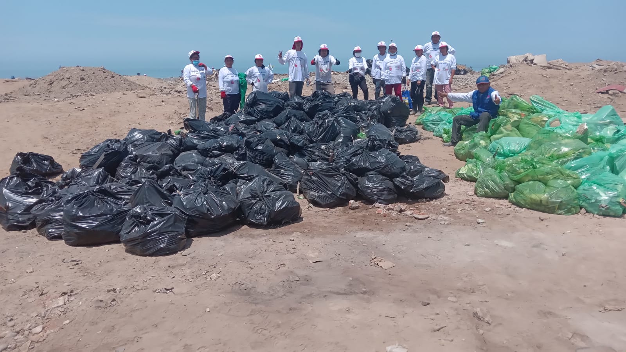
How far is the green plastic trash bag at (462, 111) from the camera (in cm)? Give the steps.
Endpoints: (451, 112), (473, 110)
Real span ≈ 38.2 cm
Span in the image = √((473 − 451)² + (112 − 110)²) = 22 px
Focal length ≈ 430 px
Distance = focal length × real span ÷ span in the image = 430 × 38.2 ÷ 22 = 746.6 cm
